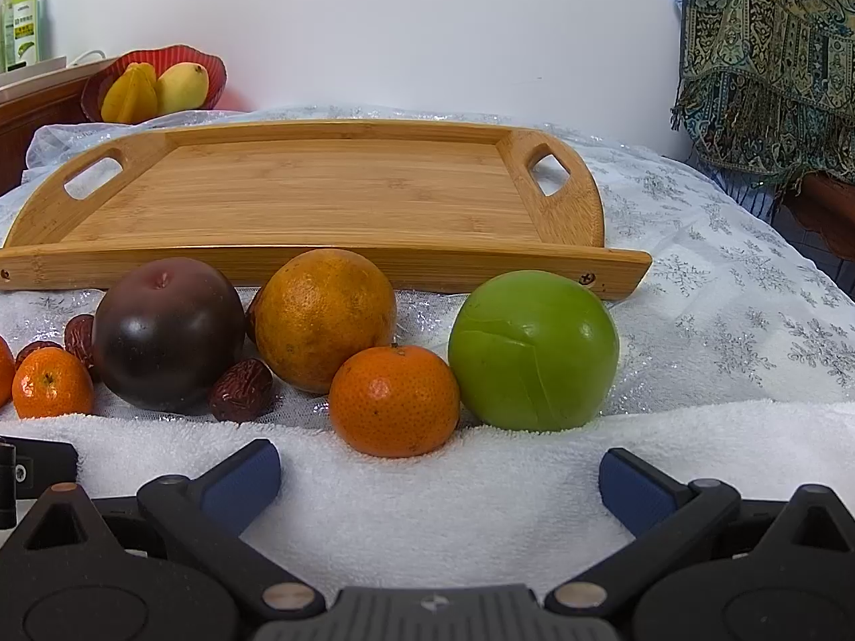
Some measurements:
Depth check: which is nearer the camera, the empty bamboo tray or the green fruit at (534, 351)?
Answer: Going with the green fruit.
To grasp the green fruit at (534, 351), what opening width is needed, in cm?
Answer: Around 5.6 cm across.
what depth is the dark purple fruit at (168, 334) at
Report lengths in cm.
Answer: Around 15.7 cm.
Which of the patterned cloth and the white towel is at the front, depth-wise?
Answer: I'd say the white towel.
